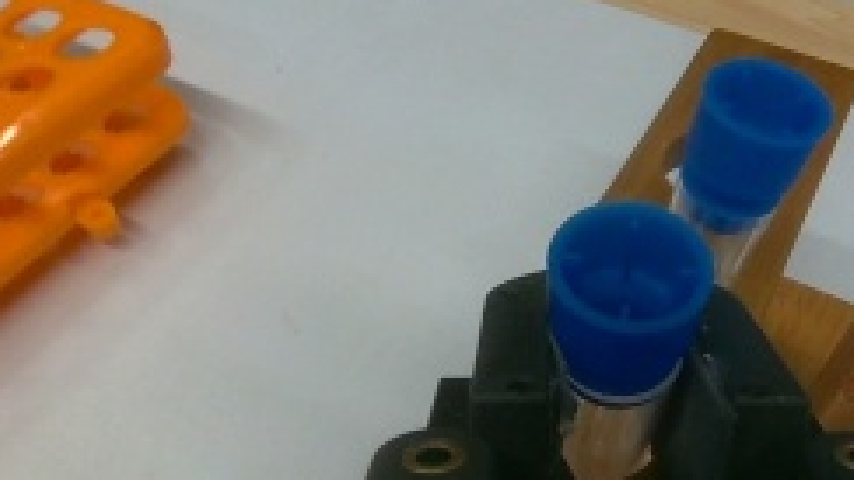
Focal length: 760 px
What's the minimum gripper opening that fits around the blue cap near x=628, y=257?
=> 13 millimetres
